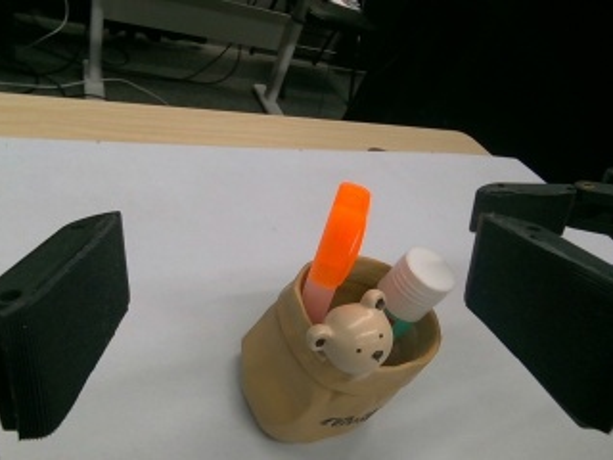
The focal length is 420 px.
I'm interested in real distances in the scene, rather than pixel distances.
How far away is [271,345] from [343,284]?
58 millimetres

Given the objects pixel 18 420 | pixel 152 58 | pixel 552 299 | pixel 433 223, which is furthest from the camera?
pixel 152 58

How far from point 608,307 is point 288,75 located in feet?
7.240

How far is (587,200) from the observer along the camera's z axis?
7.54 inches

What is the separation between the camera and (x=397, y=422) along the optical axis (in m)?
0.255

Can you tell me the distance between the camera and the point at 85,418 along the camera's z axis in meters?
0.188

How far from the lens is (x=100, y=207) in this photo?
28.2 centimetres

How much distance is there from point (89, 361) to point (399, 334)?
16.6 centimetres

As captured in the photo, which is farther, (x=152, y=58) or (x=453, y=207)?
(x=152, y=58)

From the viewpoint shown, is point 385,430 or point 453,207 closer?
point 385,430

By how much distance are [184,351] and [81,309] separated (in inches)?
6.64

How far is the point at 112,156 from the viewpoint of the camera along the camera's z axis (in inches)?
12.76

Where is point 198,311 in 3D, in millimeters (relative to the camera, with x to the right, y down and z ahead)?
(-68, 51, 254)

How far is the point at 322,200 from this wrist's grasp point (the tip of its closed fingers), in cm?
28.0

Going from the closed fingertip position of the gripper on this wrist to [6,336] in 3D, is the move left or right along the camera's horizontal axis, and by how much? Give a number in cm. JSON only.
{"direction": "left", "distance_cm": 4.5}

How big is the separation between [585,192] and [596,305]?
138 mm

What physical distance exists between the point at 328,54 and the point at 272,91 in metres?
0.714

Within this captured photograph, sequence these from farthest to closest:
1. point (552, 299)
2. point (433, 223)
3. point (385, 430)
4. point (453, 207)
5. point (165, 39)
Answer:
1. point (165, 39)
2. point (453, 207)
3. point (433, 223)
4. point (385, 430)
5. point (552, 299)

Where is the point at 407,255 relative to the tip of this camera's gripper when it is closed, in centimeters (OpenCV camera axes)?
(4.5, 1.0, 8.2)

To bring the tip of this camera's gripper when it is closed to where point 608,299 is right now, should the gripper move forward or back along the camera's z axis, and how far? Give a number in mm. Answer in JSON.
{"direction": "back", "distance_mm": 38}

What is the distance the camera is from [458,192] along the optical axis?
0.500 m

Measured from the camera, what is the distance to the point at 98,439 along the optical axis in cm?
18.4

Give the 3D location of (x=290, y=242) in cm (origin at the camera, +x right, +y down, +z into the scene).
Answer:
(-1.4, 1.0, 33.1)

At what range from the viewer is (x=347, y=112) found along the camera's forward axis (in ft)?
5.115

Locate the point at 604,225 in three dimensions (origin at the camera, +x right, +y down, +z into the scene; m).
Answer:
(0.129, -0.002, 0.192)

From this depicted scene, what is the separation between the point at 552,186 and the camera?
196 mm

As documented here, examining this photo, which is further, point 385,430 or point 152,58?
point 152,58
